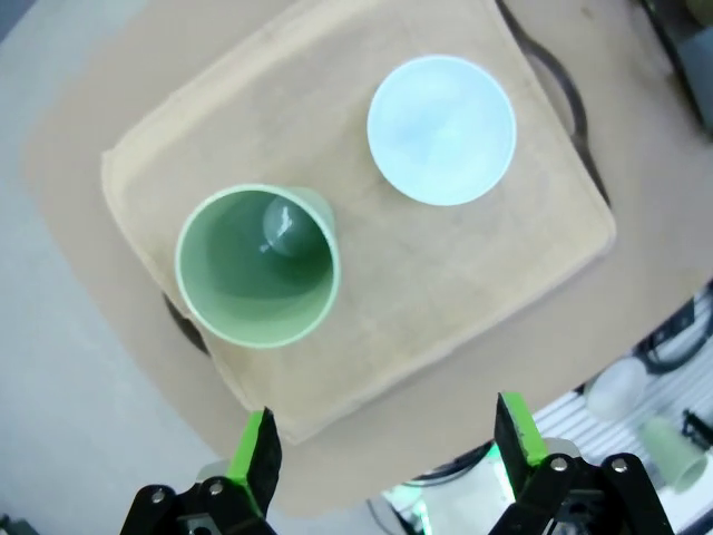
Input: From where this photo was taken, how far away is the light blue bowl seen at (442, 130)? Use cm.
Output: The camera sees the light blue bowl seen at (442, 130) at a depth of 29.2 centimeters.
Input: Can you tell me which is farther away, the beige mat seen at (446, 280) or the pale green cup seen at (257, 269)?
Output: For the beige mat seen at (446, 280) versus the pale green cup seen at (257, 269), the deeper object is the beige mat.
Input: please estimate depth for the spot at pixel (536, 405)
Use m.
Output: The spot at pixel (536, 405) is at a depth of 0.428 meters.
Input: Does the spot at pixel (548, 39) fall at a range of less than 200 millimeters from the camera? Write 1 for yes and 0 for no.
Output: 0
